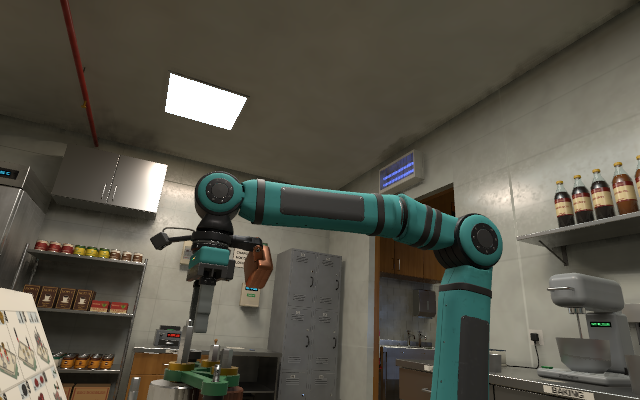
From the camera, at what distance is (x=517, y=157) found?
2.30 m

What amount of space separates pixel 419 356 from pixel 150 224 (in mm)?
3136

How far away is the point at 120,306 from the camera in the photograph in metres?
2.96

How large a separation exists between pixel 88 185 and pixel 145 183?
0.46m

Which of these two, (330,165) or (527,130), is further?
(330,165)

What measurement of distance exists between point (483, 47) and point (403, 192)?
1.42 metres

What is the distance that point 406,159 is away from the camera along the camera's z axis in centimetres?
318.9

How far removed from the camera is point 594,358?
1.34 m

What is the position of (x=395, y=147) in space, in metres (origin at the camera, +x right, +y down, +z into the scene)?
(0.720, -0.501, 3.441)

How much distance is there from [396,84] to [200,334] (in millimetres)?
2927

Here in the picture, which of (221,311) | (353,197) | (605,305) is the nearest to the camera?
(353,197)

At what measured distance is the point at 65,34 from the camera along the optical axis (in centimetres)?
232.4

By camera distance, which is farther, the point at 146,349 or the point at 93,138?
the point at 93,138

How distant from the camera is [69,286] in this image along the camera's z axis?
126.10 inches

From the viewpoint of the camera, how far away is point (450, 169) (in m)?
2.82

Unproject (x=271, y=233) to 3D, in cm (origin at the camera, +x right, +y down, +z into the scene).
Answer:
(-56.2, 38.8, 417.9)

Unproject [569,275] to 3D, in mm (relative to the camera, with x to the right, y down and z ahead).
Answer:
(1017, 308, 1471)

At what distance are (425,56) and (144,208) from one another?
2722mm

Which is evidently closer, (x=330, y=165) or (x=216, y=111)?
(x=216, y=111)

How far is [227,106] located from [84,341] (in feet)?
7.83

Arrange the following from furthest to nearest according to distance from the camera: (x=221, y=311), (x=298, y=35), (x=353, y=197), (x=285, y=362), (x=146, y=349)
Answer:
(x=221, y=311)
(x=285, y=362)
(x=146, y=349)
(x=298, y=35)
(x=353, y=197)

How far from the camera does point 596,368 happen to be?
52.82 inches

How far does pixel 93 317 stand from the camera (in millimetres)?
3217
